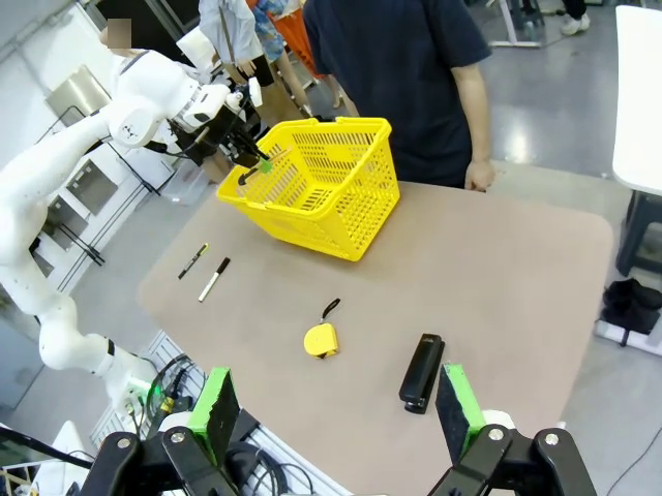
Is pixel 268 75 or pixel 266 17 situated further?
pixel 266 17

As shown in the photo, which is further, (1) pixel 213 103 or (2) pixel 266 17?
(2) pixel 266 17

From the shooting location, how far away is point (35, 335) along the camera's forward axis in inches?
120.34

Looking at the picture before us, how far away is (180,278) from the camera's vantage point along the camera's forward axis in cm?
103.0

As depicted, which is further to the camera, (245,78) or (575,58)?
(575,58)

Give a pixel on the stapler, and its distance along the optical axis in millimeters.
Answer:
(422, 371), 511 millimeters

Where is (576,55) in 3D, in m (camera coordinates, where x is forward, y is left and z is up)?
(2.242, -1.964, 1.617)

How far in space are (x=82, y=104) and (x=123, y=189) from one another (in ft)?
3.601

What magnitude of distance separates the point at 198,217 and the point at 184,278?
0.267 m

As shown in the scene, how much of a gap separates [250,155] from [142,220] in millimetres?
3618

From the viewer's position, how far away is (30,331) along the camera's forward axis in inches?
118.55

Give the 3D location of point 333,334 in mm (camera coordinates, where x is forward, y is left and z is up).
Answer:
(655, -3, -138)

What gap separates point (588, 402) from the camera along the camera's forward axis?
1.085 metres

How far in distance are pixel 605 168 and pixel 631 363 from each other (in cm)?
107.3

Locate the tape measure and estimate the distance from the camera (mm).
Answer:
[321, 340], 652 mm

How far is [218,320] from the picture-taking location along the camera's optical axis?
0.843 meters

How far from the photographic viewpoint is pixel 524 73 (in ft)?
7.745

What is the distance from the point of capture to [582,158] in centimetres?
169.5

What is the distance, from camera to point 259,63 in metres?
1.963
